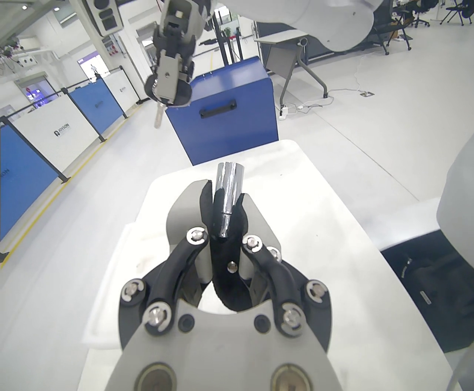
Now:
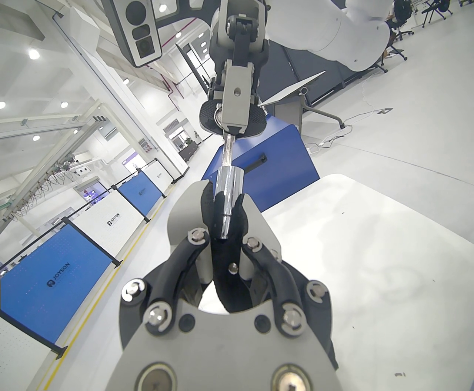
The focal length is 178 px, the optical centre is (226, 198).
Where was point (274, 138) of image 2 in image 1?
[247, 87]
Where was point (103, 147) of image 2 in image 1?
[56, 36]
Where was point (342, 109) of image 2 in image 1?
[332, 77]
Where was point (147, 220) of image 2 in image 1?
[102, 140]
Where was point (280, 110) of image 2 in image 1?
[275, 54]
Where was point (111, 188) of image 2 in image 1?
[61, 91]
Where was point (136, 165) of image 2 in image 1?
[95, 69]
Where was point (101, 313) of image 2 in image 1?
[45, 225]
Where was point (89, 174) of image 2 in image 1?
[35, 67]
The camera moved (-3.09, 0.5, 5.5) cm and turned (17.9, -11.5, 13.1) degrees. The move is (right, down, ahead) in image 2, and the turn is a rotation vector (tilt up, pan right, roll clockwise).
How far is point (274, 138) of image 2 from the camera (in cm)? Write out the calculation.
In image 1: (247, 87)
Lens distortion: small
Corrected for the turn = (247, 87) rotated by (-17.9, 11.5, -13.1) degrees = (262, 146)
Shift in x = 262 - 274 = -12 px
Pixels from centre = 262 - 226 = 36 px
Depth = (focal length * move right - pixels from centre * move ahead) / shift = (178 * (-3.09) - 36 * 5.5) / (-12) = (-550.02 - 198) / (-12) = -748.02 / (-12) = 62.3 cm
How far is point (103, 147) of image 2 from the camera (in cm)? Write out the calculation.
In image 1: (56, 36)
Lens distortion: too large to triangulate
Depth by eye ≈ 570.5 cm
